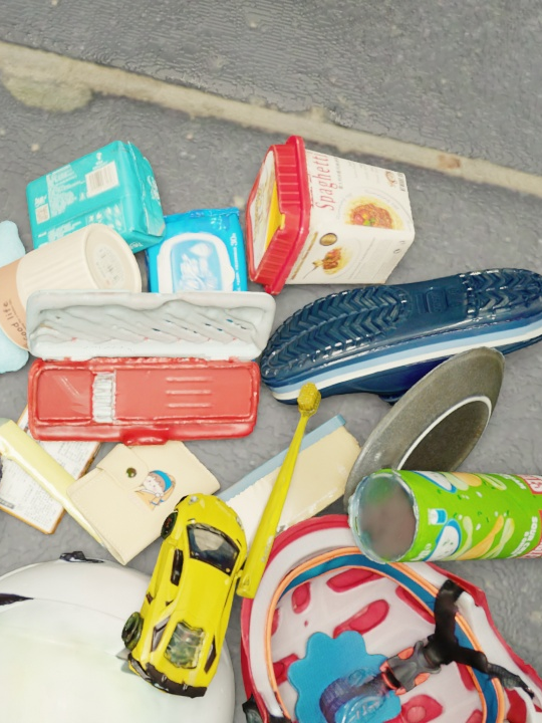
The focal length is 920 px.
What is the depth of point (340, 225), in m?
0.760
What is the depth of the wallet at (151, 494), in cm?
80.0
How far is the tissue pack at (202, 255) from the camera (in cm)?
84.1
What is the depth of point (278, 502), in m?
0.711
